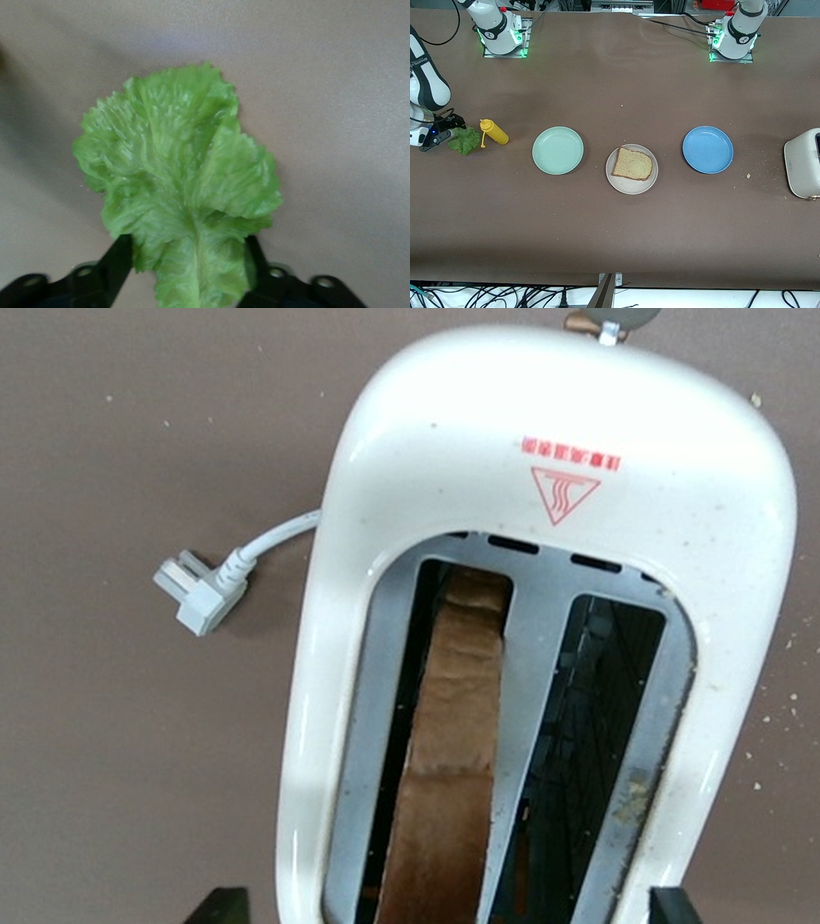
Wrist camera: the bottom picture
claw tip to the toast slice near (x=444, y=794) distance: 4.0 cm.
